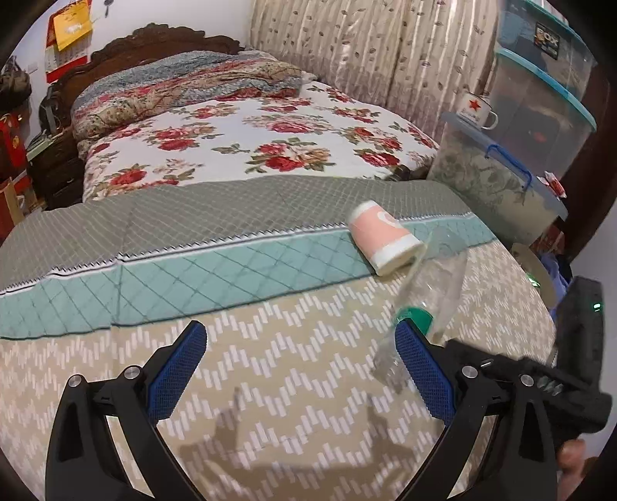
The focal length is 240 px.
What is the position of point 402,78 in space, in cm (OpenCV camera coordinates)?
(56.4, -102.6, 95.7)

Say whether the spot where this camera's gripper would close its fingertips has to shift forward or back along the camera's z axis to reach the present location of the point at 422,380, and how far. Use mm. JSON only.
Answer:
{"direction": "back", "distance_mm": 52}

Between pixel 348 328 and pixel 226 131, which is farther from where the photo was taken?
pixel 226 131

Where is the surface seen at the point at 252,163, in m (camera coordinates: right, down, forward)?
(-0.125, -0.239, 0.548)

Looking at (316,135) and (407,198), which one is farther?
(316,135)

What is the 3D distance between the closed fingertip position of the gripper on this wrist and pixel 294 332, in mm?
82

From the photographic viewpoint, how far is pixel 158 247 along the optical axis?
24.3 cm

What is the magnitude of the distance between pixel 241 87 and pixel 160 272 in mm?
1268

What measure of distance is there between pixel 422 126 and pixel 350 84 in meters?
0.565

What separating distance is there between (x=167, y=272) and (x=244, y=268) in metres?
0.085

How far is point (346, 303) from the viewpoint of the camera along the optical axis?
0.239 m

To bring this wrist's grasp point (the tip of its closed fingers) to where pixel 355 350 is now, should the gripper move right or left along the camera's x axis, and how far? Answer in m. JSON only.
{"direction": "right", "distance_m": 0.049}

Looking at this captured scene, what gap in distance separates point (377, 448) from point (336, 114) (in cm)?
122.8

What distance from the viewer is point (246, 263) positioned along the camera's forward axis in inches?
9.93

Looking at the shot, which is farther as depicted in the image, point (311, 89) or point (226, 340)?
point (311, 89)

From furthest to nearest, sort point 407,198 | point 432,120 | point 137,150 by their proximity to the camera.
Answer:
point 432,120 > point 137,150 > point 407,198

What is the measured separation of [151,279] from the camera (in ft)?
0.695

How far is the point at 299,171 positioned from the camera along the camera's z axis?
0.550 meters

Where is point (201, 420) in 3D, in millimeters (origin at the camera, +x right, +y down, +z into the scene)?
(-78, 123, 138)

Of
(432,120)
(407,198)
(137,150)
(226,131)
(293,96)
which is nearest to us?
(407,198)

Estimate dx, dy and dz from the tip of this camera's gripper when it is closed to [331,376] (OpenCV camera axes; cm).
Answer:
(2.5, 6.5, 5.3)

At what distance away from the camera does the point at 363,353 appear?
7.96 inches

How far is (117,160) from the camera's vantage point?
0.510m

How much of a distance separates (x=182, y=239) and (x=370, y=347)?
0.239m

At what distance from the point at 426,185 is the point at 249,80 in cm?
116.0

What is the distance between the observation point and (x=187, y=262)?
0.777 feet

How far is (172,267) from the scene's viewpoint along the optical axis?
0.229m
